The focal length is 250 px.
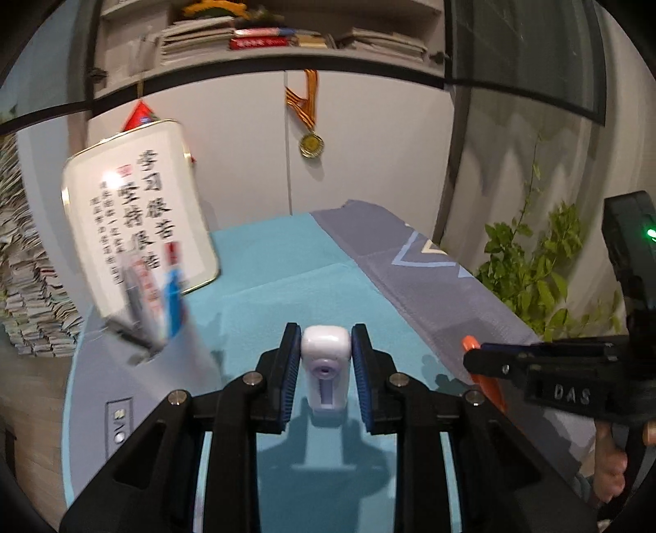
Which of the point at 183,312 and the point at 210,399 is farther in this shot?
the point at 183,312

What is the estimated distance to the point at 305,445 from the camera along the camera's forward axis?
16.0cm

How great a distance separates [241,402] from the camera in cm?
6.3

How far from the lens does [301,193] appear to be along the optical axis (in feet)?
2.098

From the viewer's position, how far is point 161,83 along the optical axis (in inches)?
14.13

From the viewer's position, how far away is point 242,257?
1.185ft

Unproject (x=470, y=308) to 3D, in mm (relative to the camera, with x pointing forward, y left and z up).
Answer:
(280, -180, -53)

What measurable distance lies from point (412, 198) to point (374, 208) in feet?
1.054

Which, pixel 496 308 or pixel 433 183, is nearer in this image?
pixel 496 308

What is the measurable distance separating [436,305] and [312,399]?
0.214 m

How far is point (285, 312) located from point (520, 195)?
0.714 metres

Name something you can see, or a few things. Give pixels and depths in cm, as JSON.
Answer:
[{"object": "tabletop", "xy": [287, 279], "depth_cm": 32.3}, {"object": "small white correction tape", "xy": [326, 371], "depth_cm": 11.3}, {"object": "medal", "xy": [310, 144], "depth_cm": 55.5}, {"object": "white framed sign", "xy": [140, 222], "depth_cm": 24.7}, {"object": "pen holder", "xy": [182, 365], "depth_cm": 14.0}]

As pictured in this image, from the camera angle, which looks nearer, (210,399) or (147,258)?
(210,399)

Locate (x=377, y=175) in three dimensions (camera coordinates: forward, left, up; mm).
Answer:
(681, -140, 264)

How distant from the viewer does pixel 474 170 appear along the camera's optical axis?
71.5cm

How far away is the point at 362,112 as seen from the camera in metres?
0.556

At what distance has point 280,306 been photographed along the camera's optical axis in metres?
0.286

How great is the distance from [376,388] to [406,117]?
72.9 centimetres
